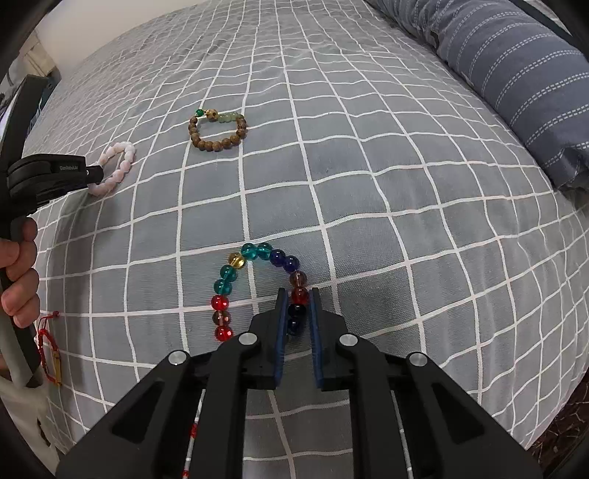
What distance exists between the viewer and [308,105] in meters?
0.197

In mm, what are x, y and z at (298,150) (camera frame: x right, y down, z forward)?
(-2, -71, 170)

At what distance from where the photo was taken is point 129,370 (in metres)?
0.107

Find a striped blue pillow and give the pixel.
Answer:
(515,74)

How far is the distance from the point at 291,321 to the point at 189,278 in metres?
0.070

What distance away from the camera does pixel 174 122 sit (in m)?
0.196

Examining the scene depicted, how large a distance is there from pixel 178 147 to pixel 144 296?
0.134 metres

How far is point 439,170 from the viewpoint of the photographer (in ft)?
0.517

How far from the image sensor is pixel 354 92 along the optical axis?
20.8 centimetres

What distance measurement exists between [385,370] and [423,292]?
0.085 metres

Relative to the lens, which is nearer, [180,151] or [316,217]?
[316,217]

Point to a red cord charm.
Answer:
(52, 350)

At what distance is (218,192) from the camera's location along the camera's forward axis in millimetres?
156

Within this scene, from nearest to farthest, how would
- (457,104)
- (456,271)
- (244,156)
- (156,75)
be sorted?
(456,271)
(244,156)
(457,104)
(156,75)

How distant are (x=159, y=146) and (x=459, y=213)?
0.913 feet

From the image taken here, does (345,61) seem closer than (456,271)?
No

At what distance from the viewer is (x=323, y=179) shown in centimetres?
15.9

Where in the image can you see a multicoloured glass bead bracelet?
(226,272)

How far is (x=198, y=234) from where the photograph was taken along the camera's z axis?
0.473 feet

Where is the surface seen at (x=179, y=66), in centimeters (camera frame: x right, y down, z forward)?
(-22.1, -31.7, 27.9)
